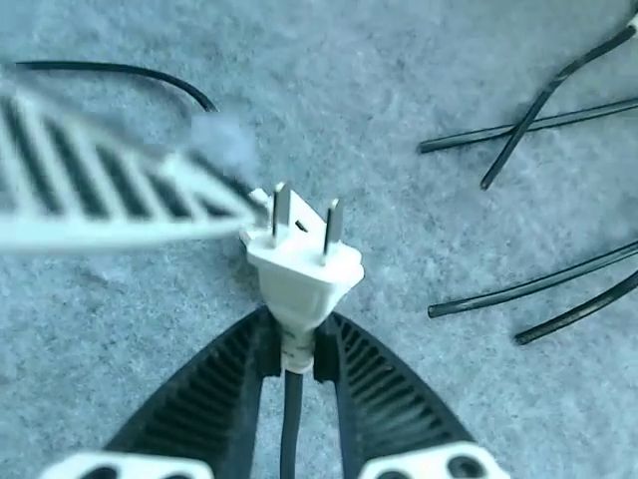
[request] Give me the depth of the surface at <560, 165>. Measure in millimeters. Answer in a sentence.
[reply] From the viewpoint of this photo, the surface at <560, 165> is 224 mm away.
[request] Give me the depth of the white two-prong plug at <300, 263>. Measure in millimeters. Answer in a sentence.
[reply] From the viewpoint of this photo, the white two-prong plug at <300, 263> is 109 mm away.
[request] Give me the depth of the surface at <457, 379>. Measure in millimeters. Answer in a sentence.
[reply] From the viewpoint of this photo, the surface at <457, 379> is 194 mm away.
